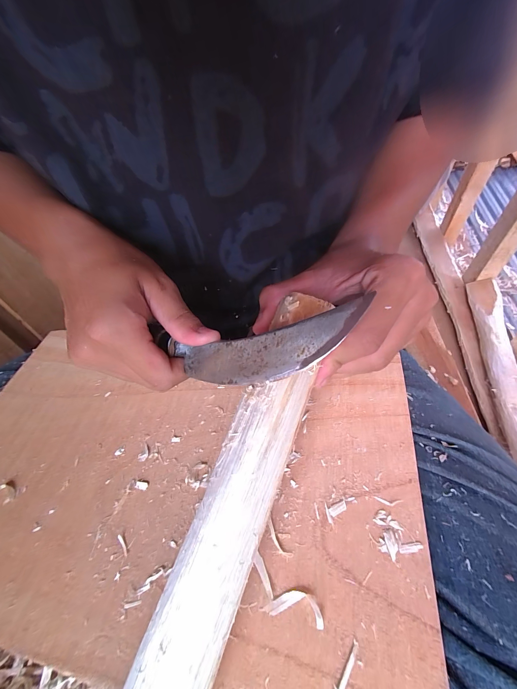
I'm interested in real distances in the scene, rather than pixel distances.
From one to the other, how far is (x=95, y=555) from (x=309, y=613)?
117 mm

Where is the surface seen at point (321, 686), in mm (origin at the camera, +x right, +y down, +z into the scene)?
(26, 140, 113)

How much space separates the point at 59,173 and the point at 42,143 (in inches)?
0.64

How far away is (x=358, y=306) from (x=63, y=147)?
0.211m

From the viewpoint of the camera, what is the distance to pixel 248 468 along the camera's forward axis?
0.376 feet

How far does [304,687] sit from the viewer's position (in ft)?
0.373

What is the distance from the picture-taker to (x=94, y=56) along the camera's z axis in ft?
0.466

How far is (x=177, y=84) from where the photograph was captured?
0.148 meters

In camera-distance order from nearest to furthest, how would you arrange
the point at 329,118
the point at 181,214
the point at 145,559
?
1. the point at 145,559
2. the point at 329,118
3. the point at 181,214

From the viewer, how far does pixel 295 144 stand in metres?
0.174

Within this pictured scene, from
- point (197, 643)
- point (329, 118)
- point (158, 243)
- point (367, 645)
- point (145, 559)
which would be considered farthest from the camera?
point (158, 243)

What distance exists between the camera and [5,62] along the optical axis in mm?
149

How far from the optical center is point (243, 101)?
15.2 cm

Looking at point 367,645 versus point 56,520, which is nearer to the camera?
point 367,645

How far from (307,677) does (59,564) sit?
0.448 feet

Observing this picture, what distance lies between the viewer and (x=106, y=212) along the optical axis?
8.16 inches

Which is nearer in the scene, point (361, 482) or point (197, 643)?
point (197, 643)

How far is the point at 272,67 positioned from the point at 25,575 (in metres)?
0.302

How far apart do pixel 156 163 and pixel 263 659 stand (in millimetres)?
269

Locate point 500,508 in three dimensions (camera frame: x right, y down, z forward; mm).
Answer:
(136, 92, 155)

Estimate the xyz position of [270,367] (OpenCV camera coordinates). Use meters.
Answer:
(0.005, 0.011, 0.126)

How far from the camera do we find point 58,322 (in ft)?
1.505

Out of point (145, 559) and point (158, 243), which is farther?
point (158, 243)
